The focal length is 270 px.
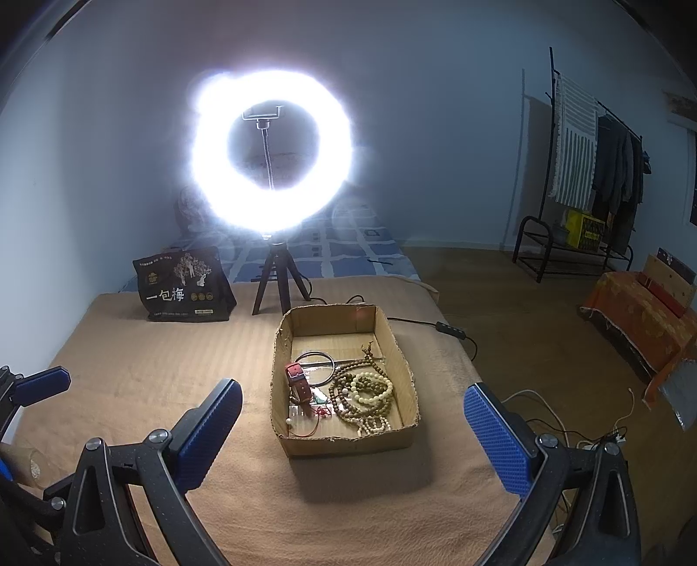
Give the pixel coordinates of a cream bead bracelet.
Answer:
(372, 385)

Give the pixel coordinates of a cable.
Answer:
(438, 325)

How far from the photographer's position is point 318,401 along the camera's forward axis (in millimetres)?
369

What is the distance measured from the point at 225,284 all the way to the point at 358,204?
1.247m

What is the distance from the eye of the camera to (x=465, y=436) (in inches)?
12.58

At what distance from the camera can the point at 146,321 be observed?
51.8 centimetres

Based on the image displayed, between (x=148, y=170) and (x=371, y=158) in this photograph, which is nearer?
(x=148, y=170)

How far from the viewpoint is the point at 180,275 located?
498 millimetres

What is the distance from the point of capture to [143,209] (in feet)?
2.605

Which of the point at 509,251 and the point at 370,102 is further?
the point at 509,251

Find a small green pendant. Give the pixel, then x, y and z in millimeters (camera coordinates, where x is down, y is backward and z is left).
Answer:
[320,398], at (139, -374, 44)

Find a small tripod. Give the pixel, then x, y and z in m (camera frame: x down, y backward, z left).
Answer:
(279, 277), at (-0.046, -0.491, 0.134)

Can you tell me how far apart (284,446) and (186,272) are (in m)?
0.424

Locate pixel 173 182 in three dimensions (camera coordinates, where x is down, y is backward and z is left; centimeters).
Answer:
(-58.5, -99.6, 86.1)

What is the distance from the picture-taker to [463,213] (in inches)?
69.69

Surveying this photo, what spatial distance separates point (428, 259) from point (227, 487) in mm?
1669

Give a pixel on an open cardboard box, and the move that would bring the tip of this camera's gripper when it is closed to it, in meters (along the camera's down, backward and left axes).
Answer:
(409,378), offset (0.065, -0.214, -0.077)

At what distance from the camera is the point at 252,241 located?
0.983 meters

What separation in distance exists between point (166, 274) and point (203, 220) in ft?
2.448

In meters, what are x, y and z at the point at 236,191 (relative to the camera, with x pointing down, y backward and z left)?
(-0.194, -0.412, 0.199)

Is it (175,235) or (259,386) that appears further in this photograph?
(175,235)

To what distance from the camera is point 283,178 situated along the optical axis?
1057 millimetres

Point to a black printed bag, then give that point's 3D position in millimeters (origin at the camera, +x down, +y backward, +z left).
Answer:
(185,285), at (-38, -509, 361)
